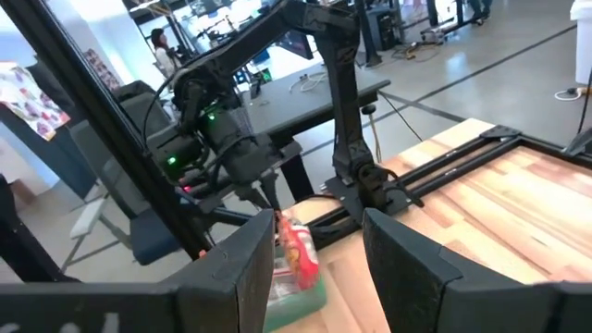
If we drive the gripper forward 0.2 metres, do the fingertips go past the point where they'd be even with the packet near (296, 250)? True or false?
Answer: false
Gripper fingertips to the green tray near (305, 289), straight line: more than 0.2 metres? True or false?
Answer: true
